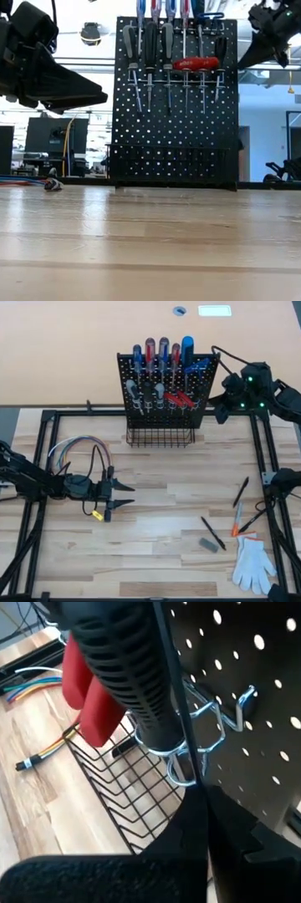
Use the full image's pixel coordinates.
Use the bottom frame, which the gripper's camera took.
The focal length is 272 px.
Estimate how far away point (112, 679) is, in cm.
9.7
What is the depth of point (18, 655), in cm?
68.4
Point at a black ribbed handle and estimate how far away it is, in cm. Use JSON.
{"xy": [124, 673], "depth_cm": 9.5}
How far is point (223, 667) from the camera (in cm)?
15.3
